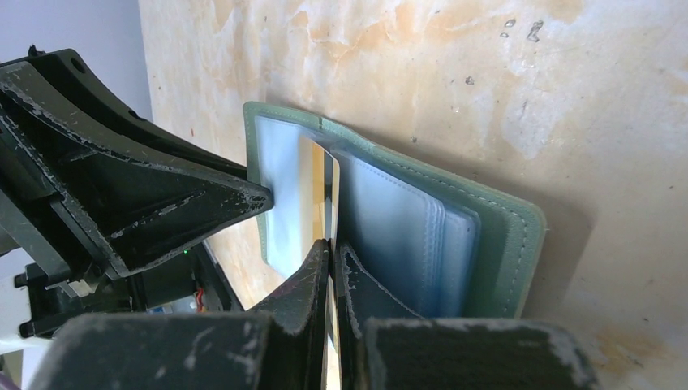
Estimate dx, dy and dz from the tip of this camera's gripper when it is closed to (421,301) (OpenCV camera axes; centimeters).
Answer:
(2.8, 1.1, -4.1)

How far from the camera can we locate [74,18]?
0.465 metres

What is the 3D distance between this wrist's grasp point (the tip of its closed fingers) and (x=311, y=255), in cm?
2.9

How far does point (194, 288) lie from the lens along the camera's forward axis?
39.6 centimetres

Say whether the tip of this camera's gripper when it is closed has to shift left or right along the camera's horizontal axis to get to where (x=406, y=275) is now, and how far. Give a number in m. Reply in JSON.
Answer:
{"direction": "right", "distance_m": 0.024}

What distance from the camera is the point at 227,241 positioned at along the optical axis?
32.5 centimetres

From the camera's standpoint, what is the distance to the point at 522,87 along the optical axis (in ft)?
0.271

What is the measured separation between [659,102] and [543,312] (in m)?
0.054

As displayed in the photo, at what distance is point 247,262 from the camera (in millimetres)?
288

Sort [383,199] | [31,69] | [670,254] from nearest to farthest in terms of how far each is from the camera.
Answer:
1. [670,254]
2. [383,199]
3. [31,69]

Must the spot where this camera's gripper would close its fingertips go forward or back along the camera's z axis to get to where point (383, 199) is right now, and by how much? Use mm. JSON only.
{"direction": "back", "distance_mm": 32}

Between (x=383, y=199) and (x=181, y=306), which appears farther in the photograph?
(x=181, y=306)

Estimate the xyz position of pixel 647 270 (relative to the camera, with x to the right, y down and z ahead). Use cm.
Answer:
(6.1, 1.5, 7.0)

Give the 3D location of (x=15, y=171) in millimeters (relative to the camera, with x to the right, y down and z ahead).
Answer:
(-133, -10, 140)

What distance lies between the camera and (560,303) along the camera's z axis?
0.085 m

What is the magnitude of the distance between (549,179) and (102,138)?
0.167 metres

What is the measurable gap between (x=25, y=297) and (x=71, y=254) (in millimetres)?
226

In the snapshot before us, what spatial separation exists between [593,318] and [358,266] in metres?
0.061

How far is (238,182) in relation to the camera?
182 mm

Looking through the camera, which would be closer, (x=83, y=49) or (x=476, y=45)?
(x=476, y=45)

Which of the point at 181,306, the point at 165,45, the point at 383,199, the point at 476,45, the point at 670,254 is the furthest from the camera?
the point at 181,306

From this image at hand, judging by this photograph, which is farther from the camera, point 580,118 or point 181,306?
point 181,306

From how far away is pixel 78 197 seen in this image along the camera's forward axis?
150 mm

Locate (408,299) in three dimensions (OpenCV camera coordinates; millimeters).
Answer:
(21, 33, 113)

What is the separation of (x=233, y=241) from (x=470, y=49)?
0.265 meters

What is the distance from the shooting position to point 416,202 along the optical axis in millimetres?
104

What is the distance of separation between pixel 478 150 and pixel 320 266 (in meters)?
0.057
